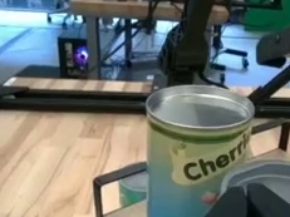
How far off is the tall cherry can at <196, 167> from whoever took this picture? I need it in inches. A rough figure will do. Don't use digits. Nine inches
Please report the distance between the lens and point <8, 29>. I need it in inches. A rough figure will do. Don't use digits. One hundred ninety-four inches
Estimate the distance from the camera to point <270, 4>. I need it in inches. A rough figure will do. Don't use digits. Eighty-eight inches
Depth estimate for point <70, 104>, please. I need it in inches. A rough figure will do. Don't use digits. Thirty-four inches
Give the depth of point <3, 78> relative to the camera. I need it in inches. A rough figure will do. Don't use digits. One hundred forty inches
I need to know if point <187, 158> is closer than 20 inches to the camera. Reply YES or NO. YES
Report the point-to-point distance between the tall cherry can at <196, 167> and point <126, 213>. I need it in inches. A rough figure will do. Don't use digits. Four inches
